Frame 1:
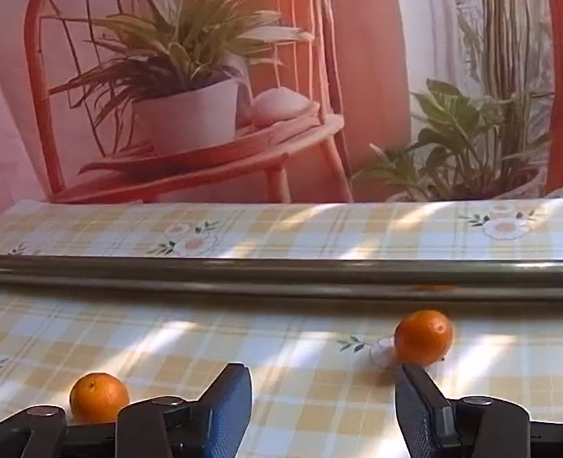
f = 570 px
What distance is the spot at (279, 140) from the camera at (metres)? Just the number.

0.801

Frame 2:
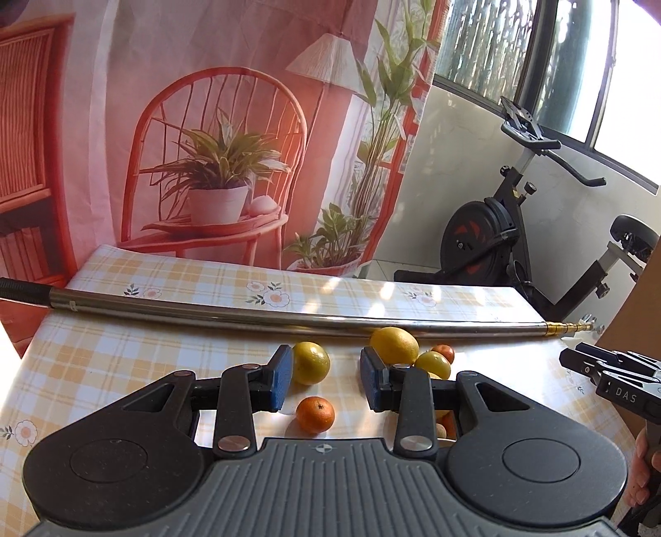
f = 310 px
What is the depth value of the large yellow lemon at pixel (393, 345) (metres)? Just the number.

0.355

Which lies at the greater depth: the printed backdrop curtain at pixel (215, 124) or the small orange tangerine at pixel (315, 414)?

printed backdrop curtain

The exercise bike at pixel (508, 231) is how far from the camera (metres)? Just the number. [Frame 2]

1.103

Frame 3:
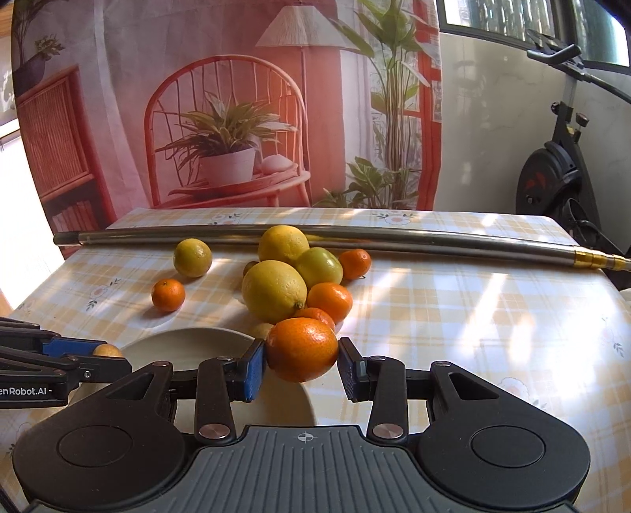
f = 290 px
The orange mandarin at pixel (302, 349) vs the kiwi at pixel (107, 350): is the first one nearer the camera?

Yes.

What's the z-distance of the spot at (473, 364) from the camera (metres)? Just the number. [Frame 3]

0.203

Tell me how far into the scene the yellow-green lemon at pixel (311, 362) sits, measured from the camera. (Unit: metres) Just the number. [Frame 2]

0.310

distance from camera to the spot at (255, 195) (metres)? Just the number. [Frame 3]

0.748

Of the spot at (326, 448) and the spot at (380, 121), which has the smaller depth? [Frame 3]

spot at (326, 448)

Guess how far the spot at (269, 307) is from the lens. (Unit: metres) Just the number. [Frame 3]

0.241

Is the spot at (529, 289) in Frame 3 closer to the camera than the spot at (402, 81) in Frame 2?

Yes.

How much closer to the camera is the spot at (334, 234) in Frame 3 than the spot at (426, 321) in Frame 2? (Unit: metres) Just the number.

0.081

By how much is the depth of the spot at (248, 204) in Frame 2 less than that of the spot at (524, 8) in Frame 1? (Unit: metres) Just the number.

0.147

